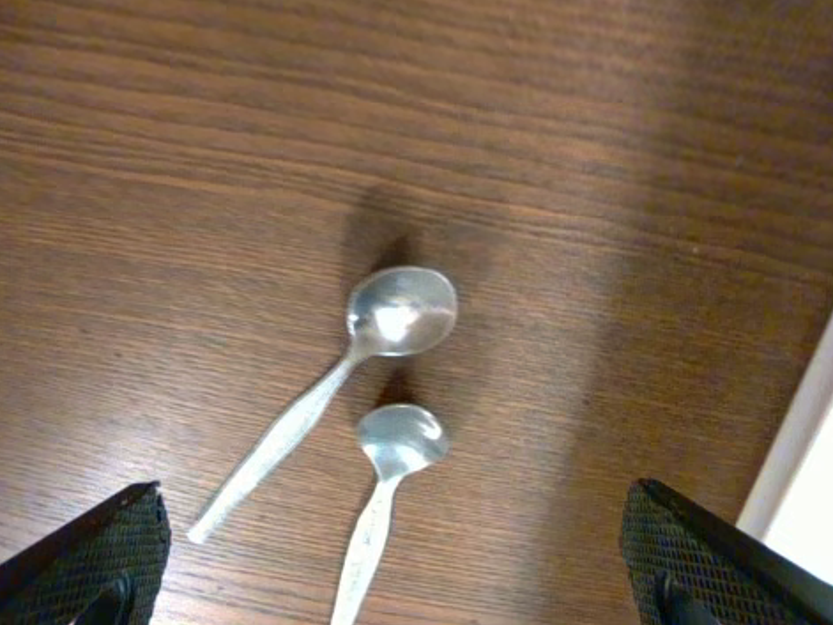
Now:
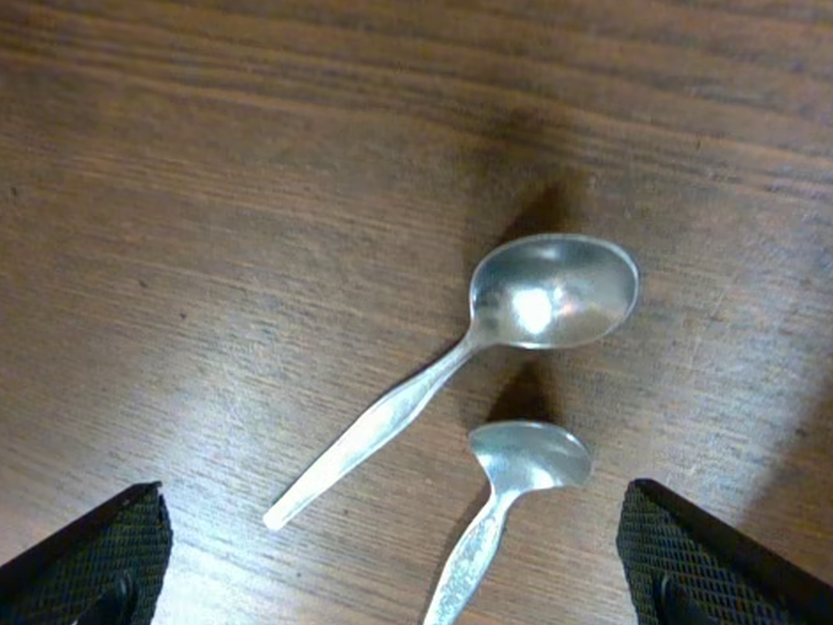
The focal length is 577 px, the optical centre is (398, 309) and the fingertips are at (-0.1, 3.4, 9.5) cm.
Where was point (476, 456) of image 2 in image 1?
[364, 449]
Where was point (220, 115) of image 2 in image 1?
[154, 194]
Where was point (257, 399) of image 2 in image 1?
[181, 422]
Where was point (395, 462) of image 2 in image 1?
[300, 465]
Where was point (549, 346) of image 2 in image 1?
[407, 353]
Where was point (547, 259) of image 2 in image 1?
[399, 286]
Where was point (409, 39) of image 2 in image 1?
[295, 141]
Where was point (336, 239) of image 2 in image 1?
[247, 284]
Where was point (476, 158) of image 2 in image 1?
[346, 220]
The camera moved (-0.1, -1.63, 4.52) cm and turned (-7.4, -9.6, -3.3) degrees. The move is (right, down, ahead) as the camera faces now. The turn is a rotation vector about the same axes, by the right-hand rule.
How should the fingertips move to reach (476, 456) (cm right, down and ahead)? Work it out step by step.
Same point in image 1: (364, 449)
Lens distortion: small
Corrected for the turn = (364, 449) rotated by (7.4, 9.6, 3.3) degrees = (455, 373)
Parallax in y = 373 - 456 = -83 px
Pixels from centre = 373 - 309 = 64 px
Depth = (focal length * move down - pixels from centre * move ahead) / parallax = (577 * (-1.63) - 64 * 4.52) / (-83) = (-940.51 - 289.28) / (-83) = -1229.79 / (-83) = 14.8 cm
Right of the camera = (x - centre x) * depth / focal length = (476 - 398) * 14.8 / 577 = 2.0 cm
Down from the camera = (y - centre y) * depth / focal length = (456 - 309) * 14.8 / 577 = 3.8 cm
From the fingertips = (right, down, depth) - fingertips = (2.0, 3.8, 14.8) - (-0.1, 3.4, 9.5) = (2.1, 0.4, 5.3) cm
Would the fingertips close on that exact spot? no
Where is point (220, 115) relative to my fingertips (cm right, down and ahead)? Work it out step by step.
Same point in image 1: (154, 194)
Lens distortion: small
Corrected for the turn = (154, 194) rotated by (7.4, 9.6, 3.3) degrees = (264, 111)
Parallax in x = 264 - 220 = 44 px
Pixels from centre = 264 - 398 = -134 px
Depth = (focal length * move right - pixels from centre * move ahead) / parallax = (577 * (-0.1) - (-134) * 4.52) / 44 = (-57.7 - (-605.68)) / 44 = 547.98 / 44 = 12.5 cm
Right of the camera = (x - centre x) * depth / focal length = (220 - 398) * 12.5 / 577 = -3.9 cm
Down from the camera = (y - centre y) * depth / focal length = (115 - 309) * 12.5 / 577 = -4.2 cm
From the fingertips = (right, down, depth) - fingertips = (-3.9, -4.2, 12.5) - (-0.1, 3.4, 9.5) = (-3.8, -7.6, 3.0) cm
Would the fingertips close on that exact spot? no
